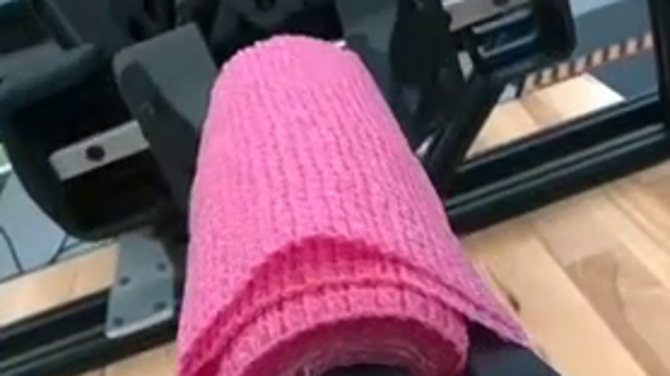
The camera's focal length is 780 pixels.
camera-to-bandage at (x=302, y=254) distance	0.09 m
est. distance the bandage at (x=302, y=254) to pixel (x=97, y=78)	0.18 m
pixel (x=10, y=319) distance from pixel (x=22, y=367)	0.09 m
estimated depth of pixel (x=10, y=319)	0.64 m
distance camera to pixel (x=300, y=109)	0.13 m
